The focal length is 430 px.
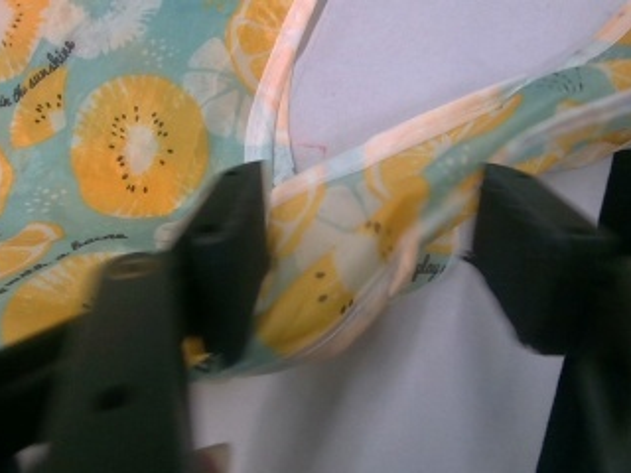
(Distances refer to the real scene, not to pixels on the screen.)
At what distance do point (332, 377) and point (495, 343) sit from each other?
0.051 metres

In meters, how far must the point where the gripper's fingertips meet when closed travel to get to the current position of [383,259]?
0.012

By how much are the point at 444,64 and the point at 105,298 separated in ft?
0.425

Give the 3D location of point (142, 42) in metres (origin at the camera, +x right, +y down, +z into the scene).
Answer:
(-0.059, -0.067, 0.151)

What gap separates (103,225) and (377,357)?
9.2cm

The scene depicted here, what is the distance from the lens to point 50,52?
0.153m

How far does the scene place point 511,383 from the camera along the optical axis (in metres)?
0.126

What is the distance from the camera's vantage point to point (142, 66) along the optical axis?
0.488 feet

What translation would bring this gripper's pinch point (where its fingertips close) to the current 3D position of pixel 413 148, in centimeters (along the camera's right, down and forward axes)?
(1.3, -1.8, 0.0)

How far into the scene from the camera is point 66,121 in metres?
0.147

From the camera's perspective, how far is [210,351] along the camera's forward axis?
8.8 cm

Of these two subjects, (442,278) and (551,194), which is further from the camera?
(442,278)

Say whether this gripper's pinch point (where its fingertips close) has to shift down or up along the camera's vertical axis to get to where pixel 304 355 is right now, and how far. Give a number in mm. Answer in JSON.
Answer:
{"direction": "down", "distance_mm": 33}

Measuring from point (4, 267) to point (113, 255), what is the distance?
32 millimetres

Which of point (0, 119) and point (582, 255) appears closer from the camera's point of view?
point (582, 255)

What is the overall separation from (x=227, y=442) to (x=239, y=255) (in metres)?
0.074

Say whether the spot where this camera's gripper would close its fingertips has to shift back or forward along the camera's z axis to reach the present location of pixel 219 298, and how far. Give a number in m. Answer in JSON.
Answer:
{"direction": "back", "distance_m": 0.024}

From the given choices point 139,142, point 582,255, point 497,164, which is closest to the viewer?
point 582,255

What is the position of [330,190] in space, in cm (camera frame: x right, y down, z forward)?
(0.4, -1.1, 10.5)

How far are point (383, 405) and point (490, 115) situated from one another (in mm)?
88

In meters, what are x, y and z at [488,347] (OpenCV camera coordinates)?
(0.053, 0.034, 0.128)

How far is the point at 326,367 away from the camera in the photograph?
0.131 m

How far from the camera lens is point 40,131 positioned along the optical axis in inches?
5.84

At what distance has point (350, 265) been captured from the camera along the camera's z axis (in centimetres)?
9.9

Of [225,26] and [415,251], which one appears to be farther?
[225,26]

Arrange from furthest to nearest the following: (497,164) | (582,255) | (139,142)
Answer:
(139,142) → (497,164) → (582,255)

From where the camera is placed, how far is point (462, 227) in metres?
0.117
